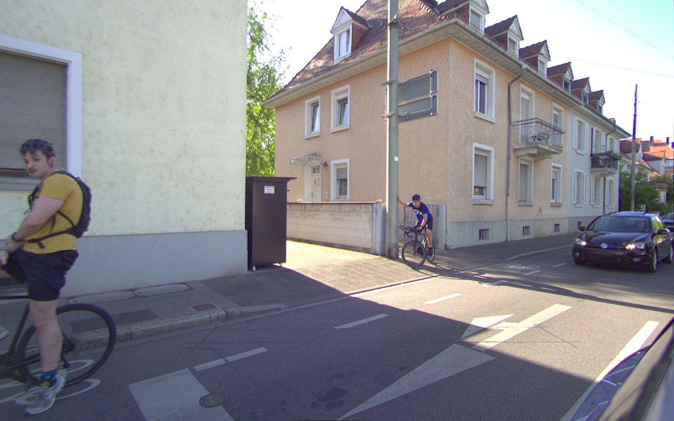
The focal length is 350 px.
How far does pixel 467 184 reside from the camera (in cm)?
1294

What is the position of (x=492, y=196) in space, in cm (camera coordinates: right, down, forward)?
(655, -38, 1430)

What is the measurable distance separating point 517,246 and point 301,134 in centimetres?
1166

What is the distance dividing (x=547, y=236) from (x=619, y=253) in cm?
845

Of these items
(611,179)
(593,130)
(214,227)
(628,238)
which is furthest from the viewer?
(611,179)

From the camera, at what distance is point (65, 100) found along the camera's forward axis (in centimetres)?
541

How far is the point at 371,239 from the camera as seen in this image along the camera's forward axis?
33.5 feet

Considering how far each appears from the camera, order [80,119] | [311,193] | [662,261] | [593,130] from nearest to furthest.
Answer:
1. [80,119]
2. [662,261]
3. [311,193]
4. [593,130]

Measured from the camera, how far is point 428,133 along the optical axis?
12.7m

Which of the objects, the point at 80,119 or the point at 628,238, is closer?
the point at 80,119

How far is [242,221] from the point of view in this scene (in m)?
7.19

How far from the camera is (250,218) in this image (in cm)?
757

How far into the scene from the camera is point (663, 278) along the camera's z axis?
768 centimetres

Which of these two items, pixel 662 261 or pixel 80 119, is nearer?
pixel 80 119

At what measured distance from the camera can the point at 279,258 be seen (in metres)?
7.79

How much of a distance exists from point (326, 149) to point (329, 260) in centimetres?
937

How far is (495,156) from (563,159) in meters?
8.26

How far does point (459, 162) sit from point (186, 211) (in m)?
9.61

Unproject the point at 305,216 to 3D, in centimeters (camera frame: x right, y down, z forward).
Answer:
(-97, 36, 1275)

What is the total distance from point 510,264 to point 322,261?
5207mm

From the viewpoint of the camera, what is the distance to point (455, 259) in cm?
1004

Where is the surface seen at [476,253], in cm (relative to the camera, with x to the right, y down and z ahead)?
(461, 145, 1114)

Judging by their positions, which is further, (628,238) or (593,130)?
(593,130)
